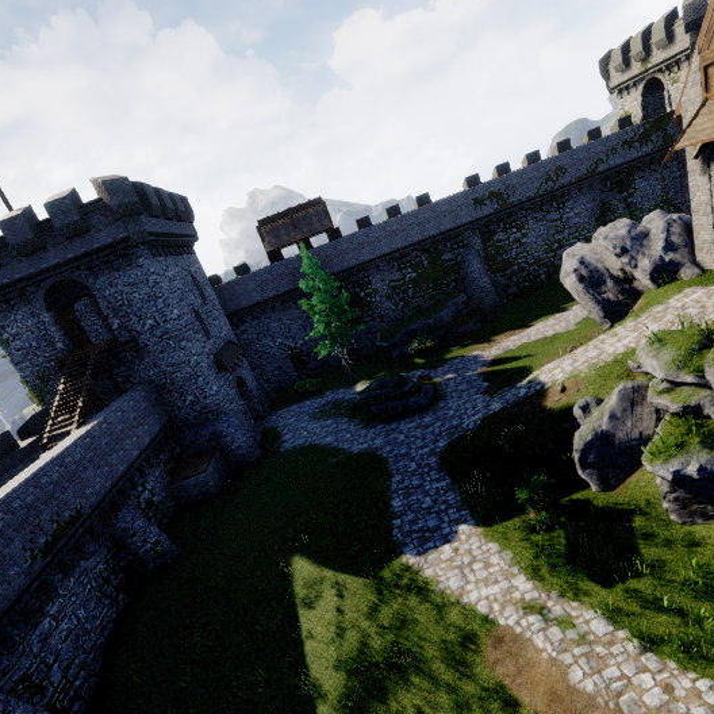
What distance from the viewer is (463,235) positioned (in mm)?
38917

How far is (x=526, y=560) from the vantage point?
12.3 meters

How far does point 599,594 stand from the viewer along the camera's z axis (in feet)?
34.4

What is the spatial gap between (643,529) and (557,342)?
52.5 ft

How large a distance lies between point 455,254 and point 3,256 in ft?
105

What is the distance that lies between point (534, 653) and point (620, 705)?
1926mm

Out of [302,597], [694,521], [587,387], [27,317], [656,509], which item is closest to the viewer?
[694,521]

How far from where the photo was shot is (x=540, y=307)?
113 ft

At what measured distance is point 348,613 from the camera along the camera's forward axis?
1324 cm

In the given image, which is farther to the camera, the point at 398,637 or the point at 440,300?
the point at 440,300

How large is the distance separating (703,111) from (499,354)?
1557 cm

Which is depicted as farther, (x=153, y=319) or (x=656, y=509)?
(x=153, y=319)

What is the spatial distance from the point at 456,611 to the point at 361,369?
81.6 feet

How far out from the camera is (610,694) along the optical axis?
8.54 m

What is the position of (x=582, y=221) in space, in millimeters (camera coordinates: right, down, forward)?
(20302, -12139, 39525)

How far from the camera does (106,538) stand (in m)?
17.8

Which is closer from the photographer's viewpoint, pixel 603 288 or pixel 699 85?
pixel 699 85

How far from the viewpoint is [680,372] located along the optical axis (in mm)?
11780

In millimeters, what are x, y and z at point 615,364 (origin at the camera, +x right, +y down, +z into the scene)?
(9362, 303, 15532)

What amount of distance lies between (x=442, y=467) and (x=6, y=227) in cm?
2434

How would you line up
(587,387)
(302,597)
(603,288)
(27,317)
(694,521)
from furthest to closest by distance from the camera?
(27,317)
(603,288)
(587,387)
(302,597)
(694,521)

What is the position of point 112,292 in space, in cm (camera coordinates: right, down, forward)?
(-1354, -349, 2444)

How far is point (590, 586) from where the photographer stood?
1077cm
